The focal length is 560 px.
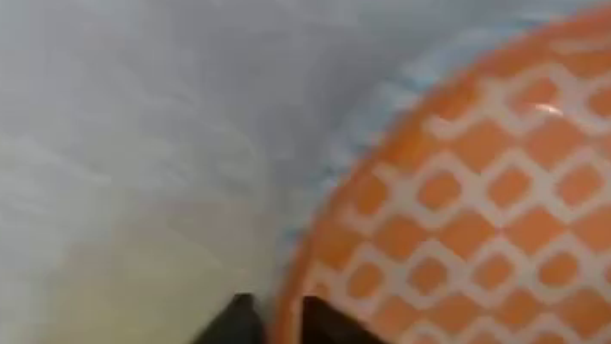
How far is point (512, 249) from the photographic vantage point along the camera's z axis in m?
0.13

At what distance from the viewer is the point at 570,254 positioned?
129mm

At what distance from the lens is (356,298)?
0.387 ft

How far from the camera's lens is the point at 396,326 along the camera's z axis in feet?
0.39

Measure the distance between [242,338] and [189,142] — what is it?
0.229 feet

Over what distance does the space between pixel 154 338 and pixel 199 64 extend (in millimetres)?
81

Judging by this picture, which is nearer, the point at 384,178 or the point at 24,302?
the point at 384,178

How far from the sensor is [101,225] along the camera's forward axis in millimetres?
144

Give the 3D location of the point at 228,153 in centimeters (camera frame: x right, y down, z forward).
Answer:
(-2.0, -0.5, 14.3)

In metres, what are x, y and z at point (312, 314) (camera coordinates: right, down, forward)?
(0.001, 0.024, 0.094)

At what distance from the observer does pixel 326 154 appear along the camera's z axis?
0.479 feet

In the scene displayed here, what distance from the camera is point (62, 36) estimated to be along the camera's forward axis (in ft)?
0.41

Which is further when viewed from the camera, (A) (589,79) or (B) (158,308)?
(B) (158,308)

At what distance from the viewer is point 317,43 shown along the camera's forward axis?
0.449 feet

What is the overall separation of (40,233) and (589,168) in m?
0.13

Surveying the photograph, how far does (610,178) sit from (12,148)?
138 mm

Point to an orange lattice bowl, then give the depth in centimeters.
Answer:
[529,221], 12.7 centimeters

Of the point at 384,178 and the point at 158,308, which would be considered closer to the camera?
the point at 384,178
